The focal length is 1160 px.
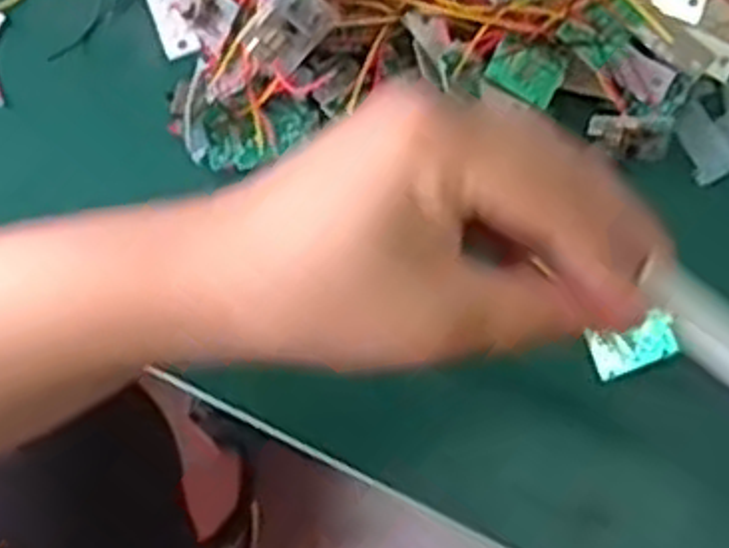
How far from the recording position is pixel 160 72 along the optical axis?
52.7cm

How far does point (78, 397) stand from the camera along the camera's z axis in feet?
1.230

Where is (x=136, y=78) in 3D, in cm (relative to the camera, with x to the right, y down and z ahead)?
(-10.6, -9.0, 52.6)

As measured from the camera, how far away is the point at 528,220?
0.331 meters

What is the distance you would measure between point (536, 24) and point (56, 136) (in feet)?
0.728

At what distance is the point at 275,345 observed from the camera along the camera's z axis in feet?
1.123

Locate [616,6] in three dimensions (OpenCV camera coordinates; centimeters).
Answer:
(11.0, -11.6, 49.7)

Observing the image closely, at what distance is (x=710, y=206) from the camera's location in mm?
512

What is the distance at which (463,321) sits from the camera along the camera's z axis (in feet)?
1.107

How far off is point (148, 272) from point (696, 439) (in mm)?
267

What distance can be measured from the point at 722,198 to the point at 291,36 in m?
0.203

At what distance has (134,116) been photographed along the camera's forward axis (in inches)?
20.58

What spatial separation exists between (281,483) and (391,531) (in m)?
0.123

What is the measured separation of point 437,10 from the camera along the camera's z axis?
1.582 ft

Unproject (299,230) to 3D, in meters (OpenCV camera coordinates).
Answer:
(-0.019, -0.013, 0.336)

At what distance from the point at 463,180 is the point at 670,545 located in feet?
0.765

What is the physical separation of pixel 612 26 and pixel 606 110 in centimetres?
3.6

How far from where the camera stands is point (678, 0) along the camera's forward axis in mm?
508
